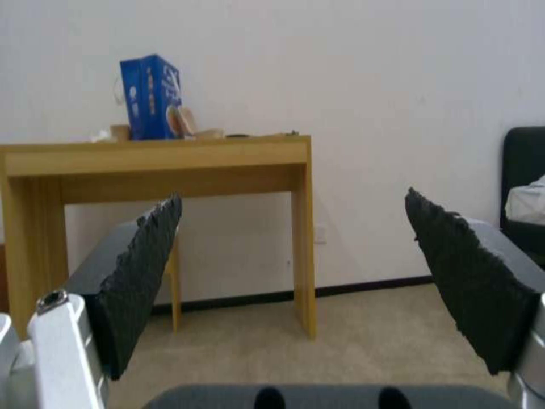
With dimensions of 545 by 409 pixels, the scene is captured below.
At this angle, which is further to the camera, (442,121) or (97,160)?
(442,121)

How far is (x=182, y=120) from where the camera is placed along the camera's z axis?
141.4 cm

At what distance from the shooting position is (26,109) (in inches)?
62.20

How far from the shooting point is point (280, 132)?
177.7cm

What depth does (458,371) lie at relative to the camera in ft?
3.69

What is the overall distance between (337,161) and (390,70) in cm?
57.9

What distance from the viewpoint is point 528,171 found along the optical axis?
1.95m

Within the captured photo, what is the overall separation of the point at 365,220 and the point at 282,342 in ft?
2.85

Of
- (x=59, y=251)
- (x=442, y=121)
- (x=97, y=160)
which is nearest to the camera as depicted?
(x=97, y=160)

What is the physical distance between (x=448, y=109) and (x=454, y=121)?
79mm

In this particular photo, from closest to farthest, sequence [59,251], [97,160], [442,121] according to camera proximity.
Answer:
[97,160] → [59,251] → [442,121]

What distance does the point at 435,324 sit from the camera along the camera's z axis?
1.46 metres

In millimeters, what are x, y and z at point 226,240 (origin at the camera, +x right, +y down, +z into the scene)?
(-289, 171, 1743)

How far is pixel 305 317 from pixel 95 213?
1322 millimetres

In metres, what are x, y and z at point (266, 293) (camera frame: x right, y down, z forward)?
(-0.040, 0.431, 1.787)

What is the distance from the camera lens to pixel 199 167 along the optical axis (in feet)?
4.24

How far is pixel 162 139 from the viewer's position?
50.78 inches

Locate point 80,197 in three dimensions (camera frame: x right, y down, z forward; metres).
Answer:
(-1.097, -0.027, 1.567)

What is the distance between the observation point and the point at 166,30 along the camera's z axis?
5.458ft

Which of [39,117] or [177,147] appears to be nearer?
[177,147]

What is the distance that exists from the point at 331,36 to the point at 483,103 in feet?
3.76

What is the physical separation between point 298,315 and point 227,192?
2.268 feet
